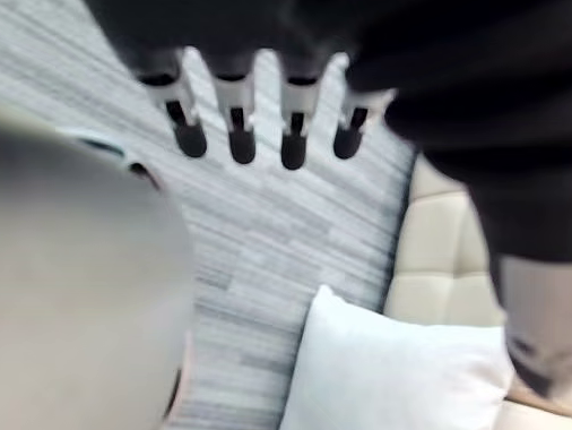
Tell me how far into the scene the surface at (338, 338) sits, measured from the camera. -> roughly 60.5 cm
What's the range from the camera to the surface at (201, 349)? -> roughly 57.7 cm
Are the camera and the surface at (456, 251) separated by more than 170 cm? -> no
